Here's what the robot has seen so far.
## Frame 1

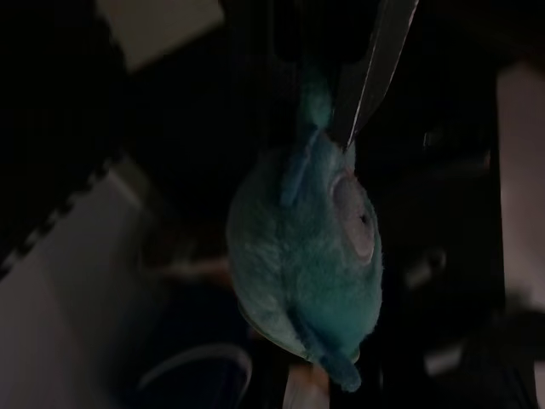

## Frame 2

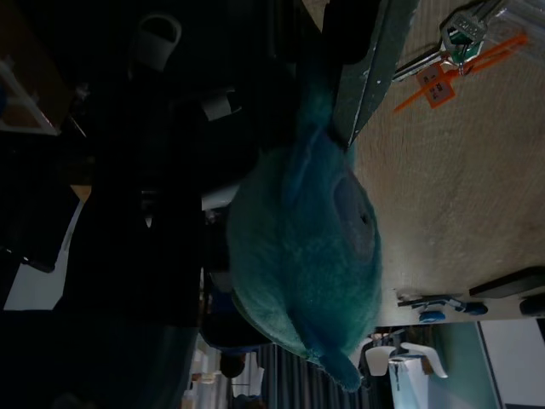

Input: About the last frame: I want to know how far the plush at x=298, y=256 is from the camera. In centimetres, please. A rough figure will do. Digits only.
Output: 6
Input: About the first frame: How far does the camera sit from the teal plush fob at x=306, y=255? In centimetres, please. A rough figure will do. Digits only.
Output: 7
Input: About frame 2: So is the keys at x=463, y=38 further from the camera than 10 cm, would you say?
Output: Yes
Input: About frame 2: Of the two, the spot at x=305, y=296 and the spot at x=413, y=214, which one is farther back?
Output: spot at x=413, y=214
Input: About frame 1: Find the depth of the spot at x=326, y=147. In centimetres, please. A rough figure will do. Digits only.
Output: 7
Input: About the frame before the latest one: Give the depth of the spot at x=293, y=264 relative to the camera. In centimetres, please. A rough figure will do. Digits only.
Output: 7
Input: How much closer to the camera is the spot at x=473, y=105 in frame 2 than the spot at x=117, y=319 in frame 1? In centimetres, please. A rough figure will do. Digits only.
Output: 60
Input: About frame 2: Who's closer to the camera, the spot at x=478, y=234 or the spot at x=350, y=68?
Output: spot at x=350, y=68
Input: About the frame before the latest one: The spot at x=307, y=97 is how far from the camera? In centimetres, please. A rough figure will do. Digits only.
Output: 7
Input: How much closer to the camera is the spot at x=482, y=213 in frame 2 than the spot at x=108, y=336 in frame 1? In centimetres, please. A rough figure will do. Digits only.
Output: 40
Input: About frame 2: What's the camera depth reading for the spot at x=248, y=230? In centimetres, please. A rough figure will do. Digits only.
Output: 7
